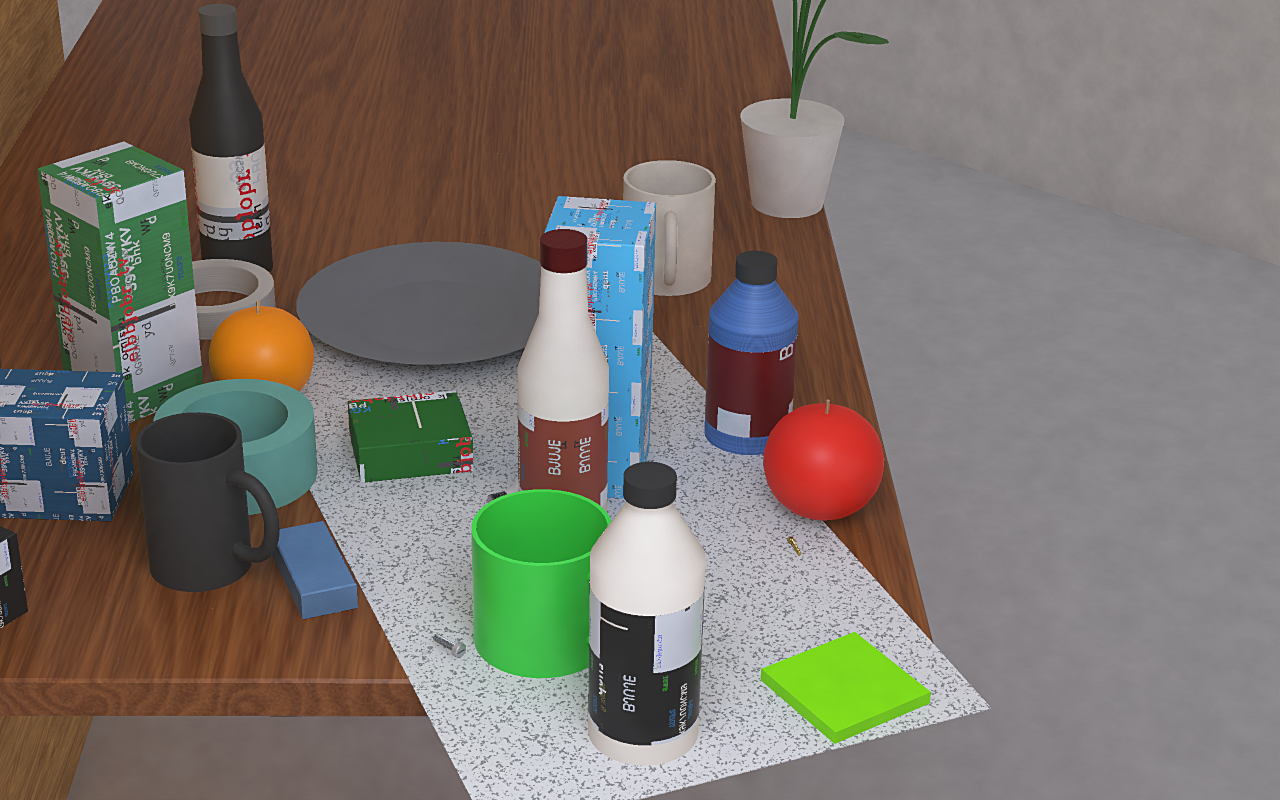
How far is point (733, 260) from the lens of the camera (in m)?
1.839

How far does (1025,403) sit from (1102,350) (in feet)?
0.862

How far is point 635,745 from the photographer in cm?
122.5

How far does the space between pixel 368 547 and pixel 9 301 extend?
0.496m

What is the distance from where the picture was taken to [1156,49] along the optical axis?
4.076 m

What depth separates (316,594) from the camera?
1347 millimetres

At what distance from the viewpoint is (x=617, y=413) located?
4.774ft

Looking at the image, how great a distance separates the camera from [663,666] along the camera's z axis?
1.198 metres

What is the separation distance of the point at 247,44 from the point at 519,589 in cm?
119.3

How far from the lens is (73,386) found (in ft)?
4.748

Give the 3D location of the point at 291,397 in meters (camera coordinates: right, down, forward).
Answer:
(-0.251, -0.002, 1.509)

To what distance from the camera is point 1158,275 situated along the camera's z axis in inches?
158.35

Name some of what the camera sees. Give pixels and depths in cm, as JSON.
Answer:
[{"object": "box", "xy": [123, 271], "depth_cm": 151.3}]

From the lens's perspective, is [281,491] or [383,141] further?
[383,141]

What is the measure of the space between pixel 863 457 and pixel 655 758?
30.1 centimetres

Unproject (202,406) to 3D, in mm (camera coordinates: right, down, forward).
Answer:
(-316, 5, 1509)

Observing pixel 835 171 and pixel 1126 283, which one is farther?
pixel 835 171

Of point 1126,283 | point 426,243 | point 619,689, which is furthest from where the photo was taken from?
point 1126,283
